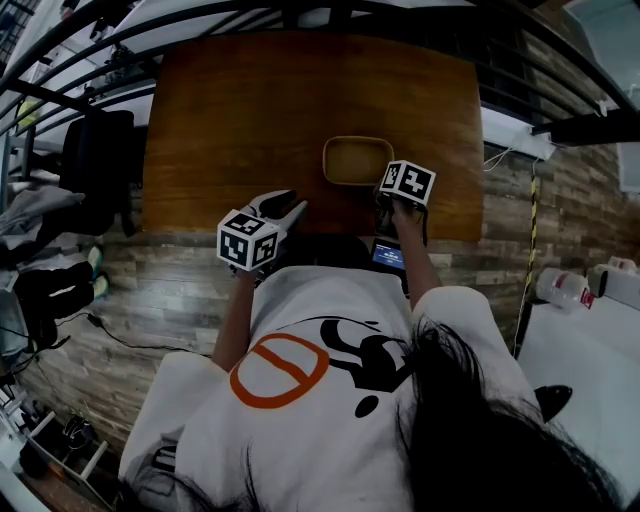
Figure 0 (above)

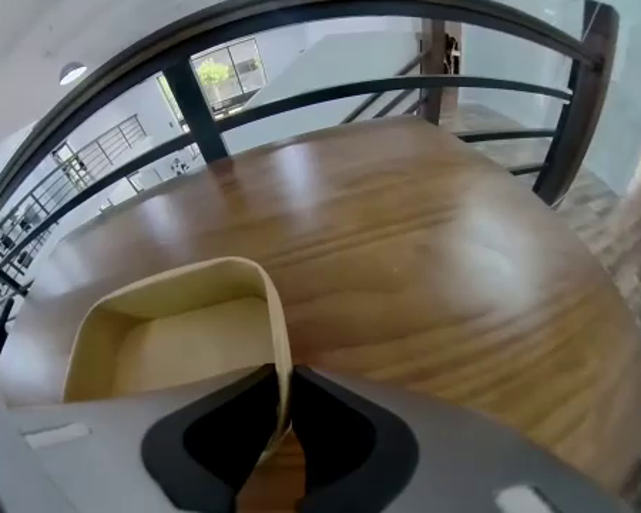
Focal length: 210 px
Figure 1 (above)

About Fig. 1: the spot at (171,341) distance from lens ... 14 cm
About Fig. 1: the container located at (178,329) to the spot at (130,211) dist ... 37 cm
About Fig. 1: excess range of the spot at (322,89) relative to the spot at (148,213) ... 10 cm
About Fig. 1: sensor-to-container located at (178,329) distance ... 15 cm
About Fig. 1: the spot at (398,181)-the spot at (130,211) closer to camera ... the spot at (398,181)
